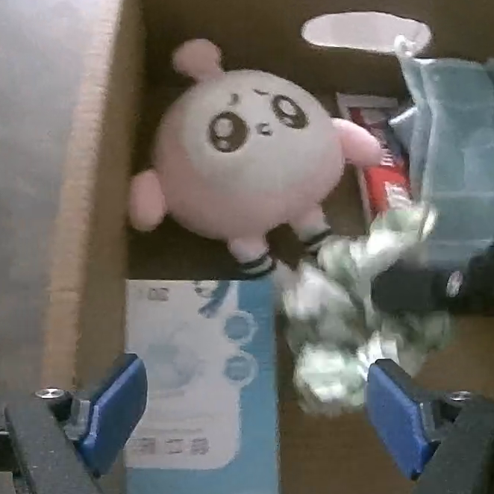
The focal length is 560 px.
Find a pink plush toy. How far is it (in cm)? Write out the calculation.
Pixel: (249, 164)
Edge pixels: (225, 245), (288, 79)
Apparent span = sqrt((288 - 225)^2 + (245 - 79)^2) = 178 px
Actual span ≈ 8.5 cm
Depth = focal length * actual span / apparent span = 560 * 8.5 / 178 = 26.7 cm
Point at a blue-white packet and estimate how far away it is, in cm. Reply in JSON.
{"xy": [204, 388], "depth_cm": 23.9}
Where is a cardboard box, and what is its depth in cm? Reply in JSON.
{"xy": [96, 164], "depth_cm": 18.8}
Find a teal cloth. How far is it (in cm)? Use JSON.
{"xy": [473, 149], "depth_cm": 30.1}
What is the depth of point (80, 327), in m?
0.164
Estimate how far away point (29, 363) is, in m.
0.631
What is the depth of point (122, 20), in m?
0.226
